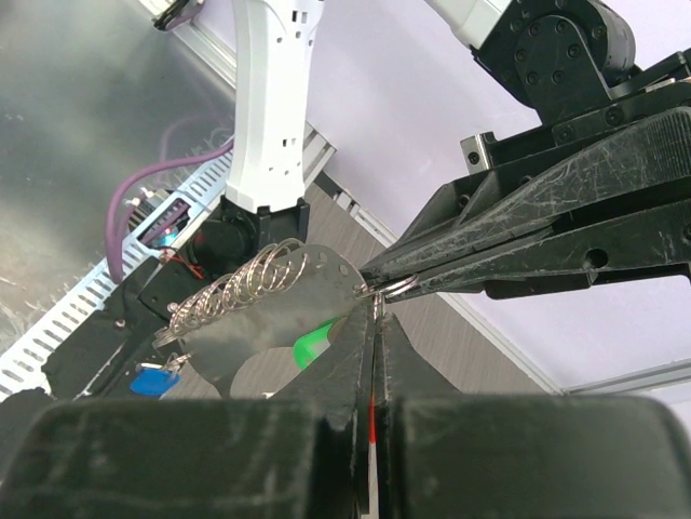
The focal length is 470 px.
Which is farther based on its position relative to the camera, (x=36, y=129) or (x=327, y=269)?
(x=36, y=129)

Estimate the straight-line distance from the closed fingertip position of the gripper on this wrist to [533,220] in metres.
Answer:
0.066

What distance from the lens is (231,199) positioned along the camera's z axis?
1.508 ft

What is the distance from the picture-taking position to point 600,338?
84.8 cm

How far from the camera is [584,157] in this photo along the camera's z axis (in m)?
0.153

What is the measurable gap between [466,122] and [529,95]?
0.449 meters

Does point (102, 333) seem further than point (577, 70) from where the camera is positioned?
Yes

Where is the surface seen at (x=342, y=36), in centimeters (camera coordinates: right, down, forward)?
(-0.2, -31.0, 65.3)

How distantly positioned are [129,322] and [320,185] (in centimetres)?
37.2

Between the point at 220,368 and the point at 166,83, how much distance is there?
20.97 inches

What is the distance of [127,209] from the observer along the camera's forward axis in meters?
0.532

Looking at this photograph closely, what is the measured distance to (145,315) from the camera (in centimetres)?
49.7

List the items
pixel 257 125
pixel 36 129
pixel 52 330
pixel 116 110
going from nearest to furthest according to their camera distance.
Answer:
pixel 257 125
pixel 52 330
pixel 36 129
pixel 116 110

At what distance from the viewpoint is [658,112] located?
14.8 cm

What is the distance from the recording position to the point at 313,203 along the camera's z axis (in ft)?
2.338

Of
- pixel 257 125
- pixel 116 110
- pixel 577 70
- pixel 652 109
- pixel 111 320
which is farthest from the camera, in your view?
pixel 116 110

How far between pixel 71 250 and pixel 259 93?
25.1 cm

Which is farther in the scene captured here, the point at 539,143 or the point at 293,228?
the point at 293,228

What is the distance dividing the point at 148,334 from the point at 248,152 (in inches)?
8.47

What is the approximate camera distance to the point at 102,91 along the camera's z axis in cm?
57.7

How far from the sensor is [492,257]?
160 millimetres

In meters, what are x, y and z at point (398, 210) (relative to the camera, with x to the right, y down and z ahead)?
(0.096, -0.087, 0.826)

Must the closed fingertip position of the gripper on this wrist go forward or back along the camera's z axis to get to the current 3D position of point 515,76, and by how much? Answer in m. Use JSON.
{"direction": "forward", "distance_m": 0.099}

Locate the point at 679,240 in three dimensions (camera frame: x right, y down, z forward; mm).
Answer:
(114, -7, 149)

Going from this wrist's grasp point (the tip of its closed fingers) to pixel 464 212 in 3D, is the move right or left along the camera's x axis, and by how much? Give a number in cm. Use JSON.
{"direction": "right", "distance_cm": 3.9}

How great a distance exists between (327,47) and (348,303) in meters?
0.602

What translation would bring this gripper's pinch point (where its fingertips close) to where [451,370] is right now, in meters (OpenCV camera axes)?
(0.164, 0.160, 0.595)
